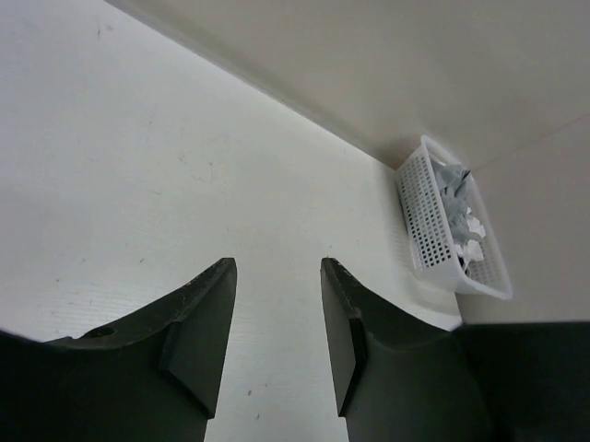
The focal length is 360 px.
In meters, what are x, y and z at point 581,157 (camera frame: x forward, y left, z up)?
(0.747, -0.616, 0.144)

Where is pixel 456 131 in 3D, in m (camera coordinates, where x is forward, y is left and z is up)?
(0.793, -0.375, 0.211)

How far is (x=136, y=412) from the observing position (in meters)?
0.064

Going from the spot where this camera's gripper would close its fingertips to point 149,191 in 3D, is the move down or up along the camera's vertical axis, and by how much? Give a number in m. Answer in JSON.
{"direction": "up", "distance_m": 0.058}

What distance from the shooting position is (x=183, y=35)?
563 millimetres

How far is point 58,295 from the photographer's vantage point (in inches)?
12.52

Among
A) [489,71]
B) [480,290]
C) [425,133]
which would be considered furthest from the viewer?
[425,133]

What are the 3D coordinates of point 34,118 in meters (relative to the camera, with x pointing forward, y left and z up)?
(0.366, 0.261, 0.111)

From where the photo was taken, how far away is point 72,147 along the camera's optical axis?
378 mm

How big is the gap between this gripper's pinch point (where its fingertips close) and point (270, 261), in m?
0.348

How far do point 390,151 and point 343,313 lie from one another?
31.73 inches

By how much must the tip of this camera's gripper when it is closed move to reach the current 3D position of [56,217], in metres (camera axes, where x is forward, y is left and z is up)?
(0.193, 0.218, 0.025)

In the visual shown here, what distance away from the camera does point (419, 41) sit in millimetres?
590

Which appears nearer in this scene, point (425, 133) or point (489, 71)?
point (489, 71)

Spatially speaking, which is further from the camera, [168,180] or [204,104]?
[204,104]

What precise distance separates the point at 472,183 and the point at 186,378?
0.974 m

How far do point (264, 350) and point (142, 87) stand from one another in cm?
37.4

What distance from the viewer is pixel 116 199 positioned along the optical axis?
0.388 meters

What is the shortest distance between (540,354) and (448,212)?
781mm

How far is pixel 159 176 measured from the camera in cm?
43.4

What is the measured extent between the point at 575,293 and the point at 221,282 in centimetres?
83.4

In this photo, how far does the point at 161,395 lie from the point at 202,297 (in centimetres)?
3.4

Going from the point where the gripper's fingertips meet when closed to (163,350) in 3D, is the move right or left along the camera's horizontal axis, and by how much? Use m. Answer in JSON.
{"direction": "left", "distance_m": 0.020}

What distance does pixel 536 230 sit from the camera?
2.577ft

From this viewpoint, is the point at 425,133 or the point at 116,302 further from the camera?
the point at 425,133

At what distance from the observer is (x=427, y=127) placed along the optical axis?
2.555 ft

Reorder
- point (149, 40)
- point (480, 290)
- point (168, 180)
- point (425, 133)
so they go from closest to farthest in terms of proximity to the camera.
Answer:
point (168, 180) < point (149, 40) < point (480, 290) < point (425, 133)
